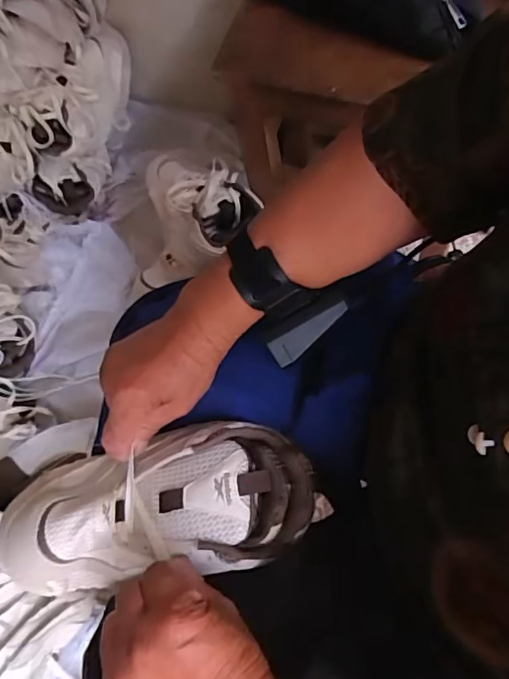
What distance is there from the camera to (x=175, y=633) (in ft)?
0.99

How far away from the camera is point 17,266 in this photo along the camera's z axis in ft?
3.10

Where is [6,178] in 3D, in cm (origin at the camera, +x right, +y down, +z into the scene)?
(-34.7, -23.7, 80.8)

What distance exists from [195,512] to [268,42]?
47.4 centimetres

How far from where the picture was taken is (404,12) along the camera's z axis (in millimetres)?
513

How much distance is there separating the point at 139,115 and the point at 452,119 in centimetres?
94.6

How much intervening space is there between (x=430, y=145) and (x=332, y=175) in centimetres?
6.9

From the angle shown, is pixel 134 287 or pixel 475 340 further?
pixel 134 287

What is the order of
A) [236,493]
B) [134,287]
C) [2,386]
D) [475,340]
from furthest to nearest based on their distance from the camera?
[134,287] > [2,386] > [236,493] > [475,340]

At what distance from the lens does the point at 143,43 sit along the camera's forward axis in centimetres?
101.5

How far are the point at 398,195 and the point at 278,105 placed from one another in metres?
0.33

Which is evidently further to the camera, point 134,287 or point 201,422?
point 134,287

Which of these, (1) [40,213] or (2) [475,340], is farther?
(1) [40,213]

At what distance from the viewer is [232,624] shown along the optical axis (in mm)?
324

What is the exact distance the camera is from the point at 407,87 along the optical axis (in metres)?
0.29

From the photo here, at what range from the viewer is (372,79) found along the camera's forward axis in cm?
54.4

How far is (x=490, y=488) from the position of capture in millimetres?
246

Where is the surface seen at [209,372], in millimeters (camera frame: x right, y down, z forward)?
(-29, 22, 400)

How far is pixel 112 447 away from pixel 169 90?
3.130ft

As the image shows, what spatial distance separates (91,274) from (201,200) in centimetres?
27.3

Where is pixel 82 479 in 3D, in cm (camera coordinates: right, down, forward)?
(-13.3, 11.0, 45.5)

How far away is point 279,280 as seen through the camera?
1.214 feet

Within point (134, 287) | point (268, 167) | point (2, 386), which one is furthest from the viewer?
point (134, 287)
